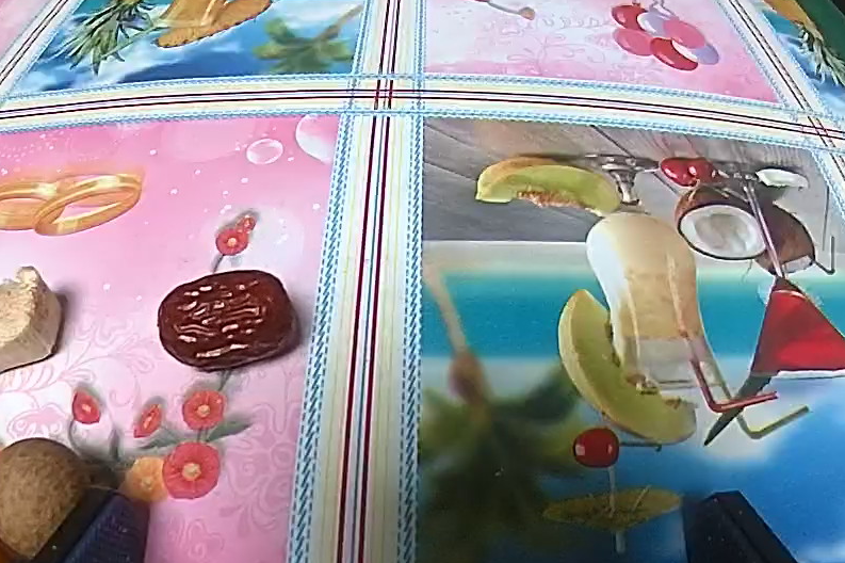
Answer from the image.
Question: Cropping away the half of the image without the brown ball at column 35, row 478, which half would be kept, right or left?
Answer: left

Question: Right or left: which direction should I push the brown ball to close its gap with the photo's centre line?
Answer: right

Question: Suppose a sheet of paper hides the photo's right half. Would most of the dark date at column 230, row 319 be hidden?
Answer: no

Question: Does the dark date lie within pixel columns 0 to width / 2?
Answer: yes

